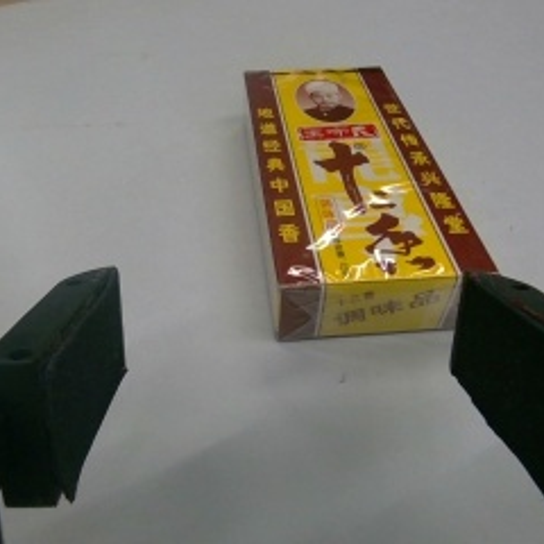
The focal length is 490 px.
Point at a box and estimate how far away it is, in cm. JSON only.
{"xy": [372, 243], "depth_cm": 13.3}
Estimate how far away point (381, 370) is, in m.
0.134
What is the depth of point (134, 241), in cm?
16.9
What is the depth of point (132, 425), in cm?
12.4
